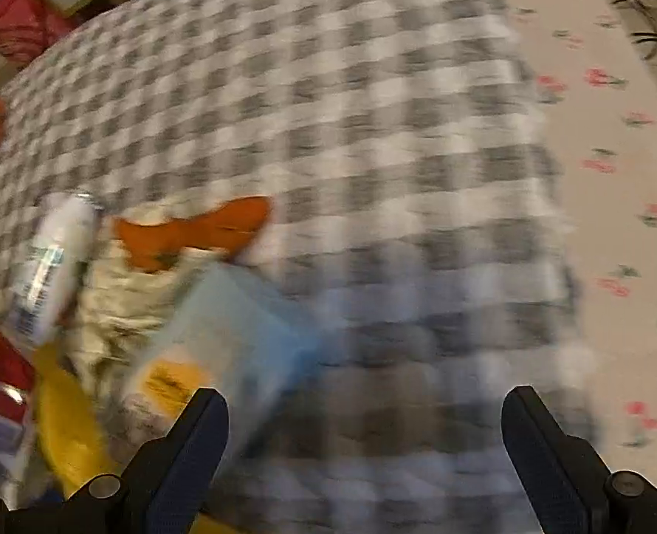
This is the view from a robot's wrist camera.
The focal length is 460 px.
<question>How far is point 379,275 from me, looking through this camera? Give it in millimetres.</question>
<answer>178 millimetres</answer>
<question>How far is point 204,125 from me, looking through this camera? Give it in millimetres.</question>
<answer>245 millimetres</answer>
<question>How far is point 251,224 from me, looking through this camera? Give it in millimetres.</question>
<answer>199 millimetres</answer>
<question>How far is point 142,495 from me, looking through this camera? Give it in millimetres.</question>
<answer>72 millimetres</answer>
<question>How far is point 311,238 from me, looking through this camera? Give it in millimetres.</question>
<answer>195 millimetres</answer>
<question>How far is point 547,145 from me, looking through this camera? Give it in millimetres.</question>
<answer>170 millimetres</answer>
